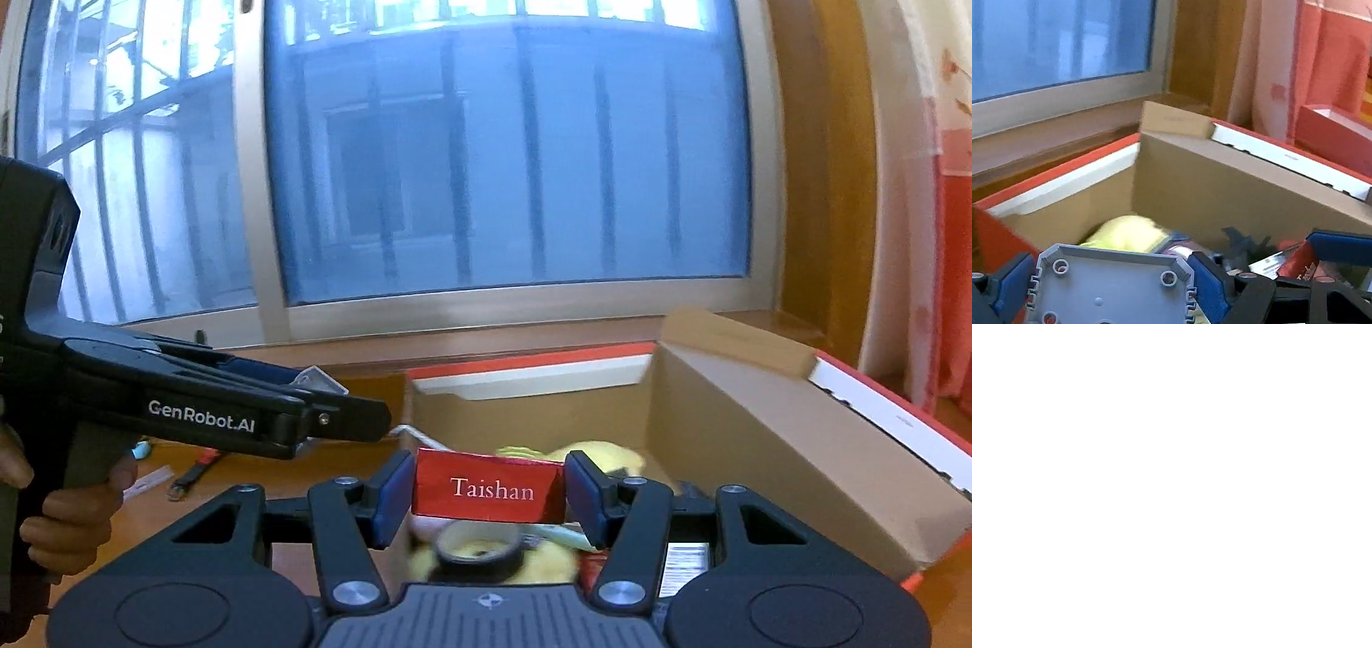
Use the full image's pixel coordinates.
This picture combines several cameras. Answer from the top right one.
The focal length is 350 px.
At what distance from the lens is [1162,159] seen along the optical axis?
44.5 centimetres

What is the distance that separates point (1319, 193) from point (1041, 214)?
327mm

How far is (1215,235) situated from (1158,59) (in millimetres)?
399

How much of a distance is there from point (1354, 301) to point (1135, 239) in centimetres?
30.8

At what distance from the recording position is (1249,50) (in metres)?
0.763

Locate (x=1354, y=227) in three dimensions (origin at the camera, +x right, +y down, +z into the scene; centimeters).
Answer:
(19.7, 6.7, 33.8)

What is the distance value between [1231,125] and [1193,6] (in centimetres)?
24.4

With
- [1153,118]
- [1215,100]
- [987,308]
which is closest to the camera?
[987,308]

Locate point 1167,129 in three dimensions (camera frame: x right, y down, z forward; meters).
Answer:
(-0.006, -0.046, 0.504)

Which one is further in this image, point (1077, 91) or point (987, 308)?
point (1077, 91)

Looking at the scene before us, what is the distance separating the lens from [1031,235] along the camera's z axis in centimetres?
32.9

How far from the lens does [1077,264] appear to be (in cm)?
13.3

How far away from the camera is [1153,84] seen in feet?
2.329

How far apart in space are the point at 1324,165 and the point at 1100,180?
0.384 metres

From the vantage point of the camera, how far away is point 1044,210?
33.7 cm

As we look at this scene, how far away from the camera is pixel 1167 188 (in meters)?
0.454

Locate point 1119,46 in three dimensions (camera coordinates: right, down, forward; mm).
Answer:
(-90, -212, 620)

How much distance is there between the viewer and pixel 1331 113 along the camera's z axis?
3.021 ft

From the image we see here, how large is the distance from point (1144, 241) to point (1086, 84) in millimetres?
308

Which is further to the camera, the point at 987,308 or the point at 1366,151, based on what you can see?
the point at 1366,151

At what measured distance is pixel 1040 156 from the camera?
41.5 centimetres

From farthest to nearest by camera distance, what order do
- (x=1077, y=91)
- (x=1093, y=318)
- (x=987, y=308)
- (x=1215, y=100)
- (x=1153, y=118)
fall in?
1. (x=1215, y=100)
2. (x=1077, y=91)
3. (x=1153, y=118)
4. (x=1093, y=318)
5. (x=987, y=308)

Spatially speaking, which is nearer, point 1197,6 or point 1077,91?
point 1077,91
